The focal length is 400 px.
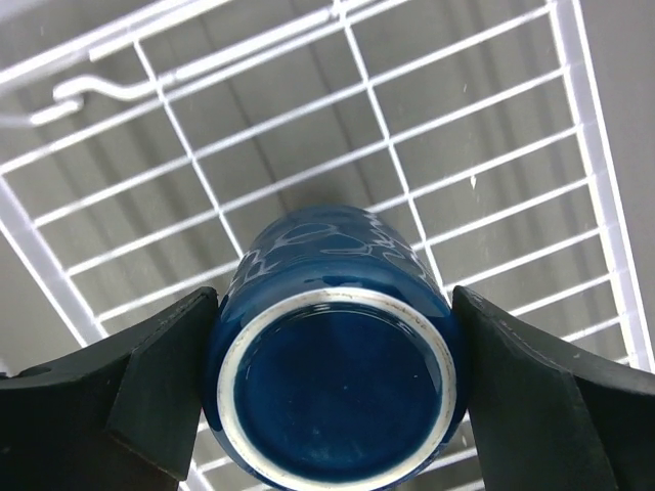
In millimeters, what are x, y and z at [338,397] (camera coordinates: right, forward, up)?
(2, 117, -44)

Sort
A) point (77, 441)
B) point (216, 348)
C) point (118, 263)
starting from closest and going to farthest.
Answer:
point (77, 441), point (216, 348), point (118, 263)

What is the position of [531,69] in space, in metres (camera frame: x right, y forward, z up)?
(0.108, 0.215, 0.096)

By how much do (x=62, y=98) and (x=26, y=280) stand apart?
11.2 cm

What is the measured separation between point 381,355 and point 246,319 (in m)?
0.039

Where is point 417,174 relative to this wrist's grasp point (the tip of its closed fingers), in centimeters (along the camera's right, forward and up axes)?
(4.7, 7.9, 6.0)

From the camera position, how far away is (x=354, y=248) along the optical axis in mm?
122

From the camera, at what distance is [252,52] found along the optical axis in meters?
0.207

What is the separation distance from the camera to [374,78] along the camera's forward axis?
213mm

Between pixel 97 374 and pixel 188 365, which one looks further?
pixel 188 365

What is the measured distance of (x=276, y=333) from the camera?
0.110 m

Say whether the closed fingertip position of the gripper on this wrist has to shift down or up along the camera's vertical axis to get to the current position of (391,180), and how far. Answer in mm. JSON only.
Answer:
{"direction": "up", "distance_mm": 57}

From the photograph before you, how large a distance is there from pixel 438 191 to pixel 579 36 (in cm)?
10.9

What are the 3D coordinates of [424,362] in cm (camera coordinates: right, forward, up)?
(2.6, 11.3, -3.3)

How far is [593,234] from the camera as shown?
243 mm

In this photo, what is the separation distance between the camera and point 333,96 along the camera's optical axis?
0.215 m

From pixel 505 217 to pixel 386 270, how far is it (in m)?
0.156

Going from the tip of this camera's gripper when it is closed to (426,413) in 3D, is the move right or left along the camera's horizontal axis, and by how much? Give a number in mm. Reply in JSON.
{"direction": "right", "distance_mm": 27}

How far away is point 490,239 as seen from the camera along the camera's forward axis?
242mm

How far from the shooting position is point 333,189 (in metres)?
0.230

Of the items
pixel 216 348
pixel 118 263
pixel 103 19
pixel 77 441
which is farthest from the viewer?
pixel 118 263

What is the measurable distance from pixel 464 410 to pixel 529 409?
38mm

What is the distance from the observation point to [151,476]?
0.093 metres

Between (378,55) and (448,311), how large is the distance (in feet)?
0.501

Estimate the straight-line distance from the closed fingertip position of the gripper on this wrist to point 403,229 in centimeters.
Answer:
10.1

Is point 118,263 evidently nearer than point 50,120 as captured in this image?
No

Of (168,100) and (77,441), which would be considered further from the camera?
(168,100)
